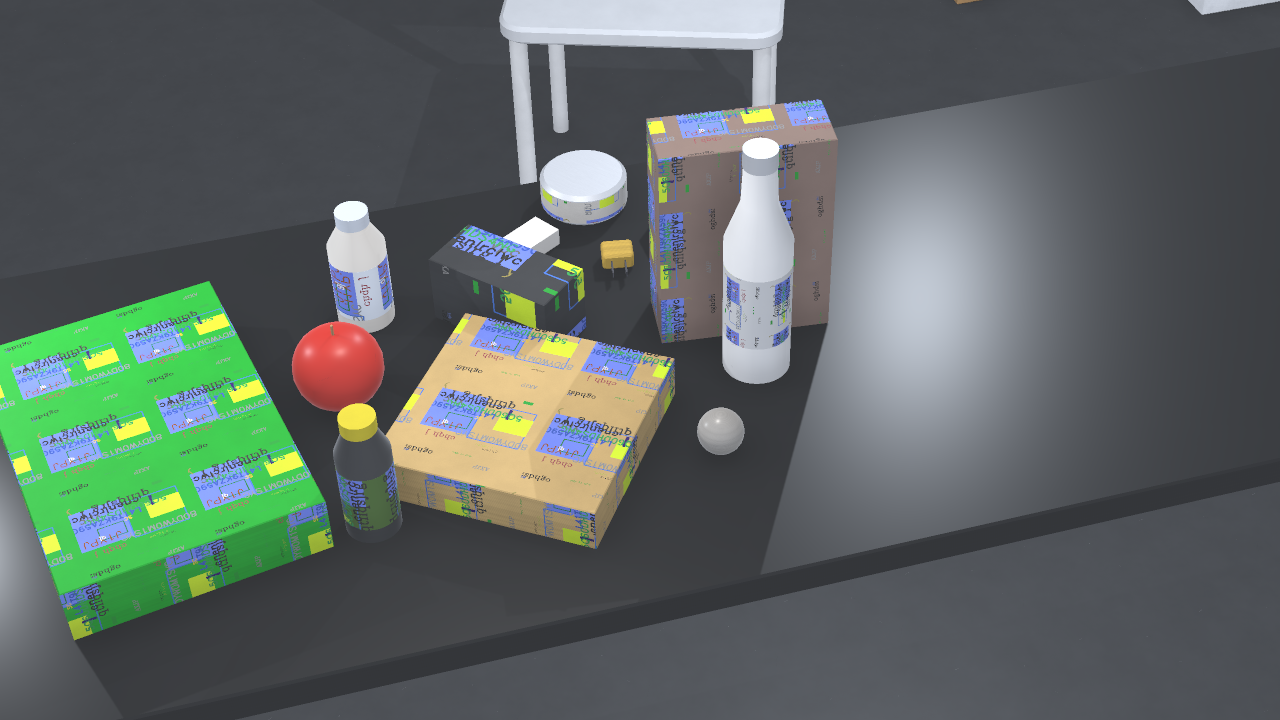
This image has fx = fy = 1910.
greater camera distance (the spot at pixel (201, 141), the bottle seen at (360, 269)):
spot at pixel (201, 141)
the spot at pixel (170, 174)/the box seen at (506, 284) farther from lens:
spot at pixel (170, 174)
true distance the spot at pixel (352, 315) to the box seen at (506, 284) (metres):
0.15
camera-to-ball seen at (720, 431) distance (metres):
1.59
